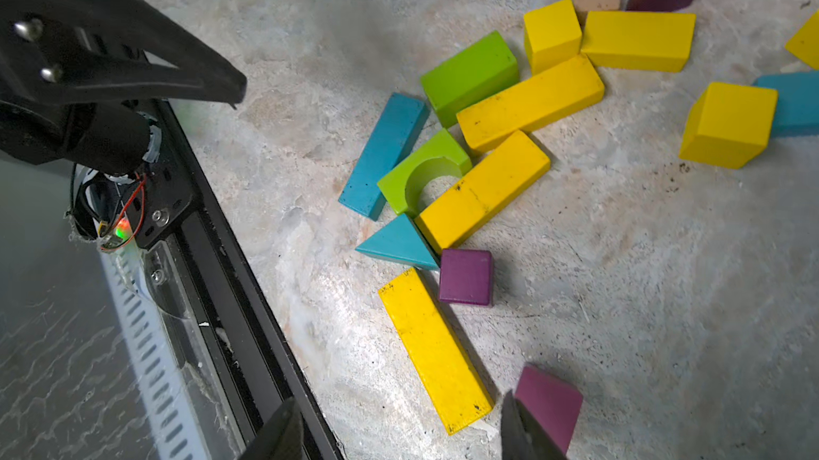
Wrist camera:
**Question:** If the photo were read like a map with north at the top, which of the yellow cube seen at x=726, y=135 or the yellow bar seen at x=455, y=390 would be further south? Answer in JSON.
**Answer:** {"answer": "the yellow bar"}

**Question:** Trimming the picture strip by strip from its bottom, does the yellow cube seen at x=726, y=135 survive longer than the purple cube seen at x=466, y=266? Answer in JSON.
**Answer:** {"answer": "yes"}

**Question:** Moving leftward in the image from the yellow cube seen at x=726, y=135, is the gripper heading away from or toward the yellow bar? Answer in JSON.
**Answer:** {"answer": "toward"}

**Question:** For a person facing the camera, which one is on their right, the purple cube seen at x=466, y=266 or the yellow cube seen at x=726, y=135? Answer in JSON.
**Answer:** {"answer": "the purple cube"}

**Question:** Which of the purple cube seen at x=466, y=266 or the yellow bar has the larger y coordinate if y increases downward in the image? Answer in JSON.
**Answer:** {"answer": "the yellow bar"}

